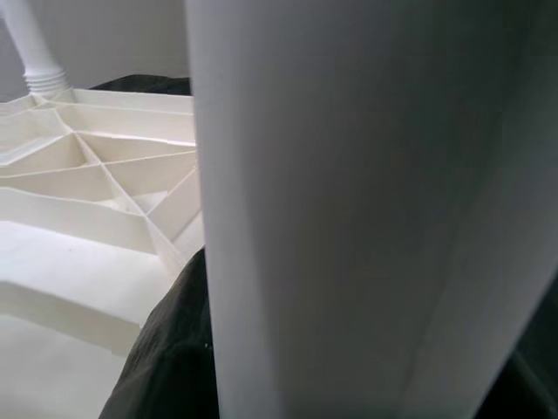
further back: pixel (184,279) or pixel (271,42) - pixel (184,279)
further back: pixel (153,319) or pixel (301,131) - pixel (153,319)
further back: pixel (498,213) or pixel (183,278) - pixel (183,278)
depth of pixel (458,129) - 4 cm
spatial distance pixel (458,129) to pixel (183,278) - 6 cm
